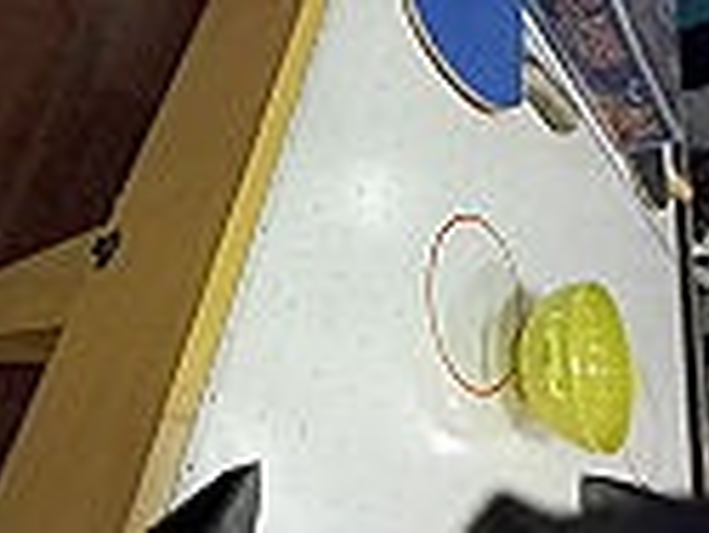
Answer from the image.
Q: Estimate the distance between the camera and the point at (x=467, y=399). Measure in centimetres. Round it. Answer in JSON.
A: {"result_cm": 34}
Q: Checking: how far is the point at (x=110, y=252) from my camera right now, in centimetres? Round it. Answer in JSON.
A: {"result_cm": 28}
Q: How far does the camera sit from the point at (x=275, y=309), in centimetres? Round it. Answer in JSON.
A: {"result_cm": 24}
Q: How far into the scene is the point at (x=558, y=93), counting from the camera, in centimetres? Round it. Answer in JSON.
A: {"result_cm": 48}
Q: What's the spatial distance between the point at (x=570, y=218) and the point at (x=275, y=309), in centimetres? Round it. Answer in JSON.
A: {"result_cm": 38}
